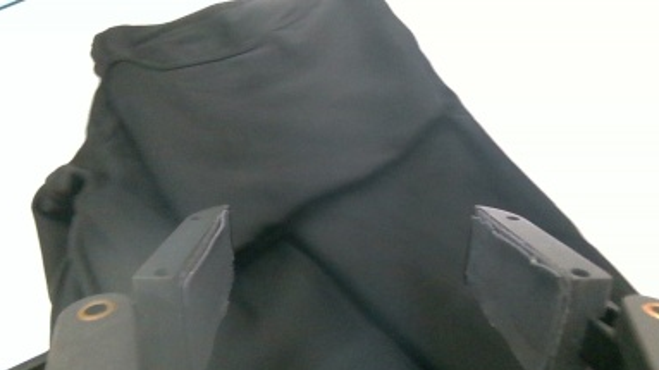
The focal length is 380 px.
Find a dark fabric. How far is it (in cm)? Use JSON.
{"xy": [277, 111], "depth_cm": 18.6}
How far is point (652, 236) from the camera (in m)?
0.14
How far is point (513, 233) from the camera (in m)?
0.08
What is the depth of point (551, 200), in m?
0.14
